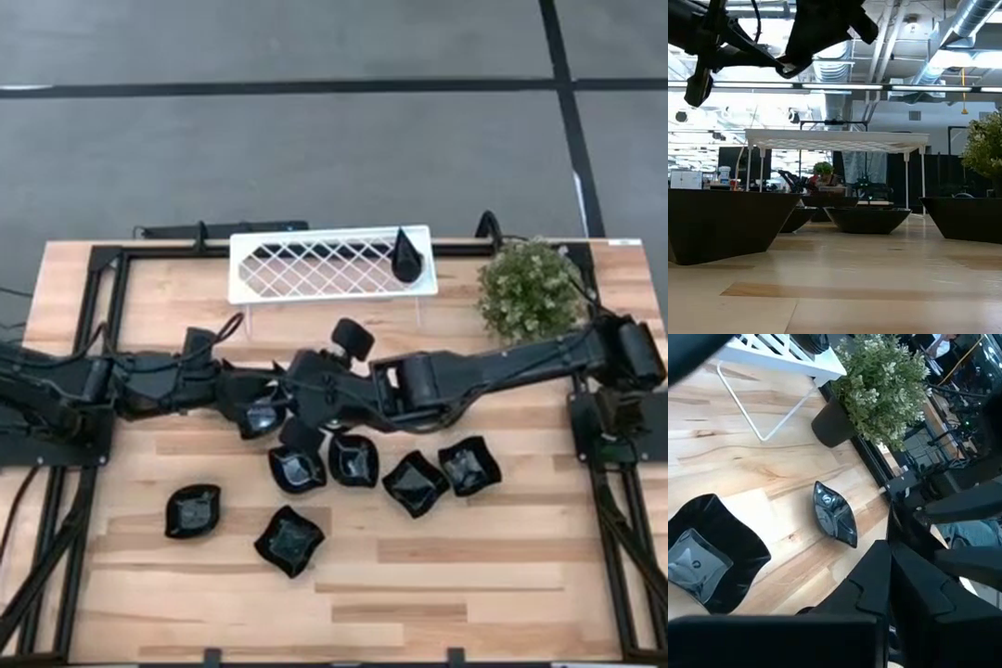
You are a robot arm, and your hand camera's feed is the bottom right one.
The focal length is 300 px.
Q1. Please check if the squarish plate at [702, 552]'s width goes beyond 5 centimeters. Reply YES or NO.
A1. YES

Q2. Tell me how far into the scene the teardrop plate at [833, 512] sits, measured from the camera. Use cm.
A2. ~45.2 centimeters

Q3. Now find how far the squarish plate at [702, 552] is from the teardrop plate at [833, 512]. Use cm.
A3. ~20.4 centimeters

